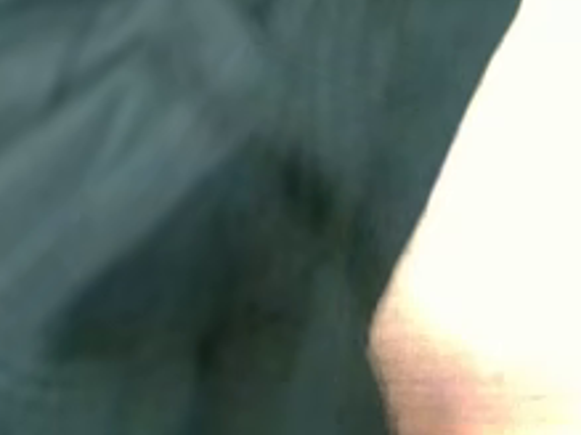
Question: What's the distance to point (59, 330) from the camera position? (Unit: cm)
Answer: Maybe 22.6 centimeters.

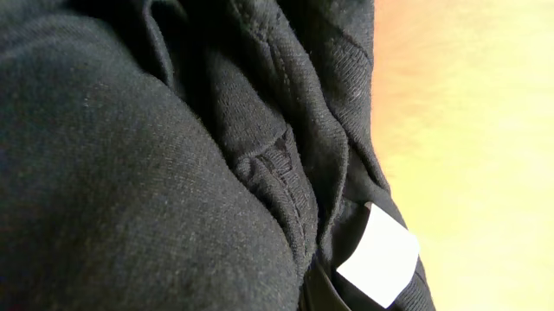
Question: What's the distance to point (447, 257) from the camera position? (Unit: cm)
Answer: Maybe 31.3 centimeters.

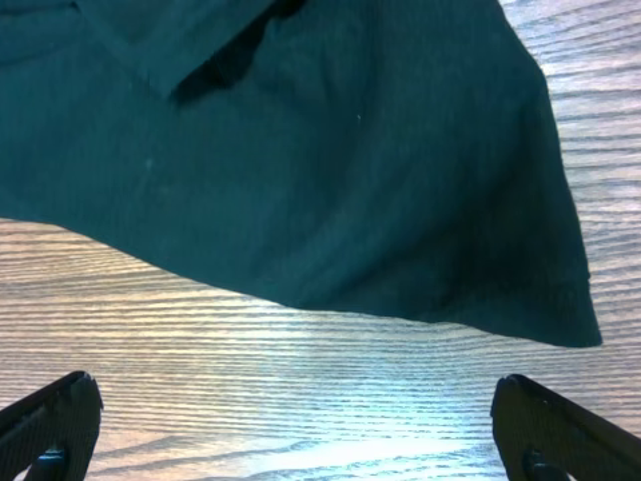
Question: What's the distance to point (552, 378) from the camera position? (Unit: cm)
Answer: Maybe 19.0 centimeters.

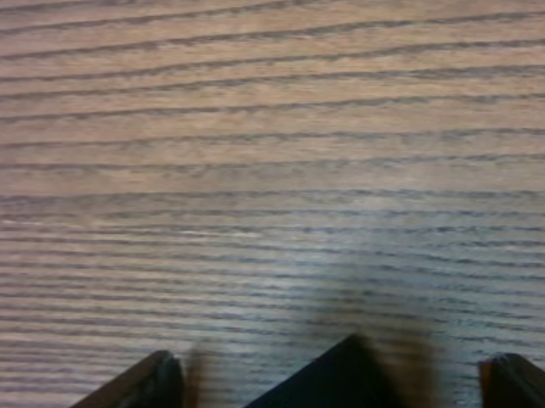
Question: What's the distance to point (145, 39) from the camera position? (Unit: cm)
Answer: Maybe 14.9 centimeters.

